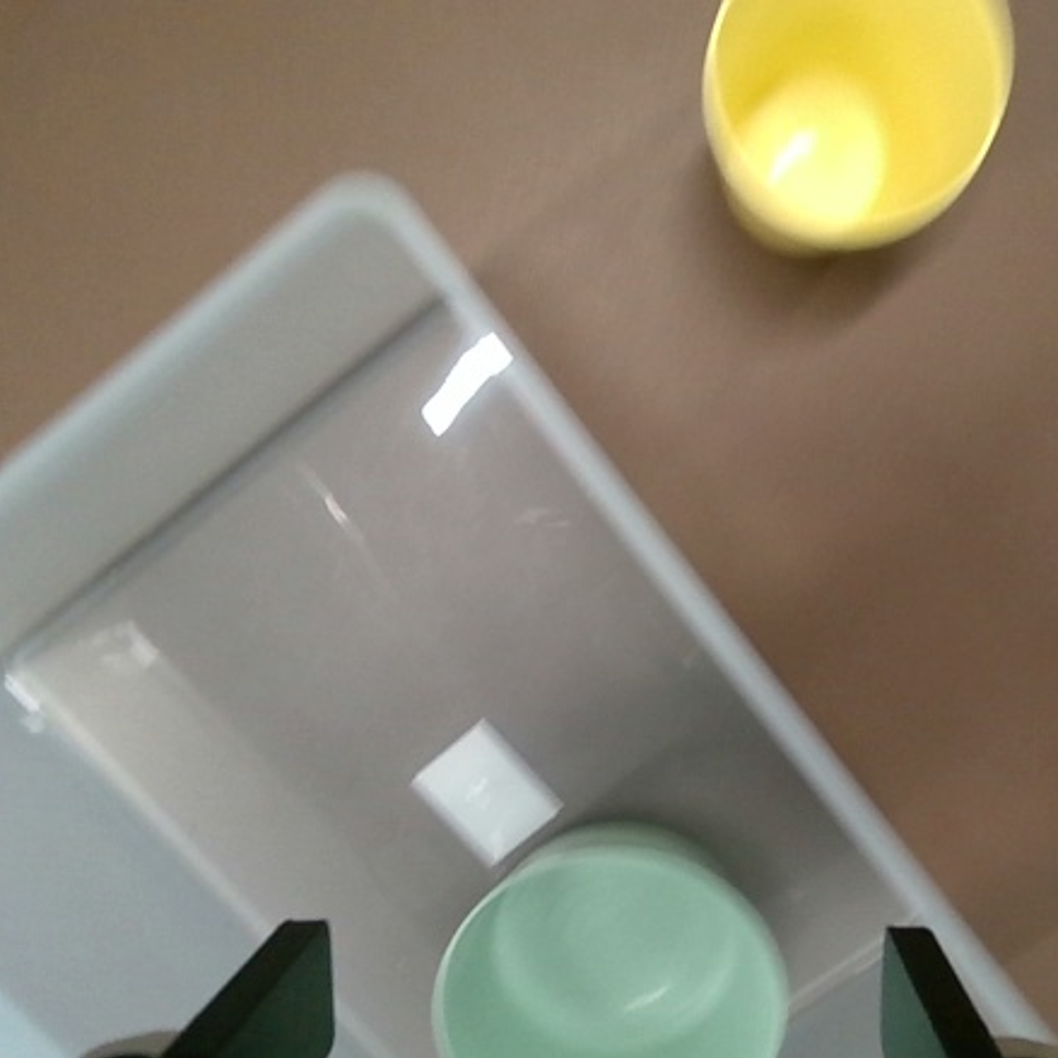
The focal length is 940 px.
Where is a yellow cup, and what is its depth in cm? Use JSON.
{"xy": [851, 109], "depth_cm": 30.5}
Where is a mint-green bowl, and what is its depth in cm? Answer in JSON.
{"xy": [610, 989], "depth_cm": 36.6}
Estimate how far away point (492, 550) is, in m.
0.331
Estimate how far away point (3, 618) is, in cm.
30.4
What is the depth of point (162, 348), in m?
0.225
